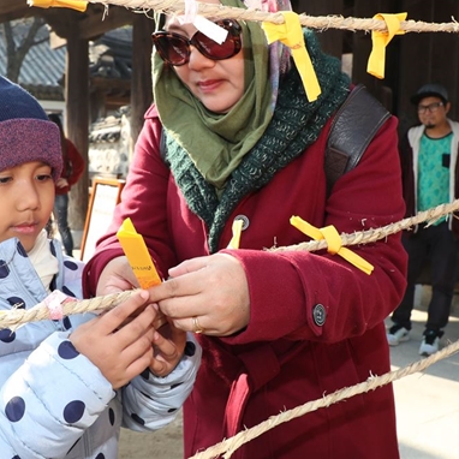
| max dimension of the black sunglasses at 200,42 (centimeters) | 13 |
